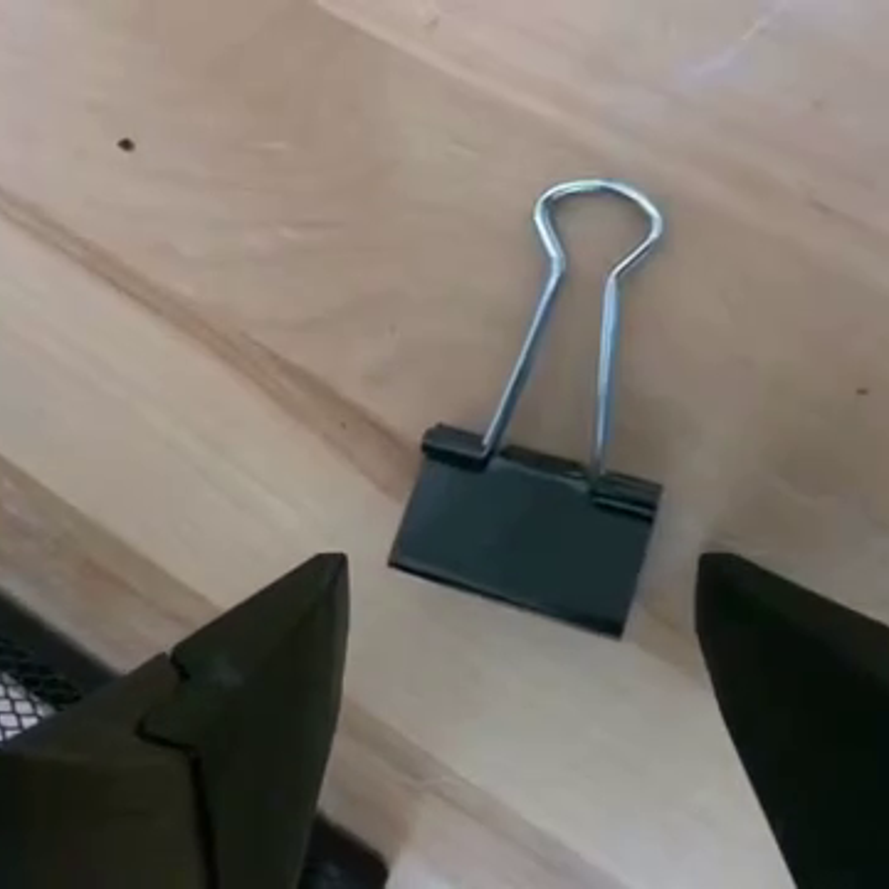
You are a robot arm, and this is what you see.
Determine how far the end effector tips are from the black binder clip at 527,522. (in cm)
approximately 1.0 cm

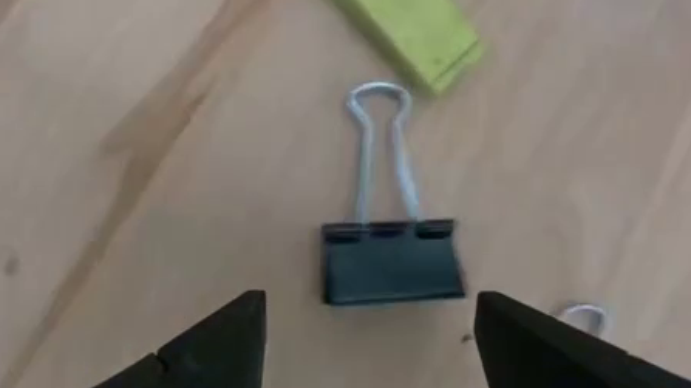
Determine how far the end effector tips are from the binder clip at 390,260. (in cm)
approximately 2.0 cm

